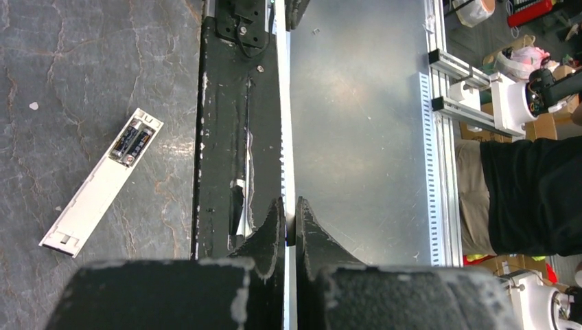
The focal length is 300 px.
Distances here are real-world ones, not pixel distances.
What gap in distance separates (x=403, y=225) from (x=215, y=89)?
1.358 ft

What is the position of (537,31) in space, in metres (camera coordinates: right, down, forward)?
(2.974, -1.634, 3.595)

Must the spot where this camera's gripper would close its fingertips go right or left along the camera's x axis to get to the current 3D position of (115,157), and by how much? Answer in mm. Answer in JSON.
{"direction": "left", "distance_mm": 174}

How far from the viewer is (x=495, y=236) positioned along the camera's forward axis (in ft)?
2.933

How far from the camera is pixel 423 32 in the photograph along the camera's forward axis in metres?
0.683

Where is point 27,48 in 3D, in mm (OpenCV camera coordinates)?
(-253, -110, 276)

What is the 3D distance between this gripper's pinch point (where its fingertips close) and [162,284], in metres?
0.118

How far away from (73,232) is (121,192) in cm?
5.8

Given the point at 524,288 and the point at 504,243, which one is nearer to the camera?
the point at 524,288

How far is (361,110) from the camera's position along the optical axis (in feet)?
1.728

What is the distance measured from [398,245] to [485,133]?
685 millimetres

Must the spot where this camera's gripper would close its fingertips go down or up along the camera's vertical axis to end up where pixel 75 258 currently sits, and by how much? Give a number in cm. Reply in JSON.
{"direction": "down", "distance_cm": 6.9}

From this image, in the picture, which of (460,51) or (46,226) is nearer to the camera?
(46,226)

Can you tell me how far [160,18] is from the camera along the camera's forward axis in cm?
35.0

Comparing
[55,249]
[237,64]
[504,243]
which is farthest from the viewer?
[504,243]

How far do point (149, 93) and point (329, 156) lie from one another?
26.8cm

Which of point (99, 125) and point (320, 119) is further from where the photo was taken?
point (320, 119)

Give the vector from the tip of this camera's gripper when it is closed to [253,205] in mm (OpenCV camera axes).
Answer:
(-52, 32, 234)

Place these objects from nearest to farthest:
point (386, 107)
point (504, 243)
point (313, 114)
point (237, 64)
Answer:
point (237, 64)
point (313, 114)
point (386, 107)
point (504, 243)

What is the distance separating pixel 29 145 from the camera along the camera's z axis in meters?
0.269

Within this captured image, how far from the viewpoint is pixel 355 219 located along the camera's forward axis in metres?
0.485

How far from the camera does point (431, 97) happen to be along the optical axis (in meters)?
0.668

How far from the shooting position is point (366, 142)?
0.524 m

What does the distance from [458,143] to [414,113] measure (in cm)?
46.1

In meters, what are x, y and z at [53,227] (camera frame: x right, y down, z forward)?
(-0.211, 0.054, 0.254)

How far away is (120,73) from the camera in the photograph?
0.319 metres

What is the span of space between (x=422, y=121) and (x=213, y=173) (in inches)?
18.68
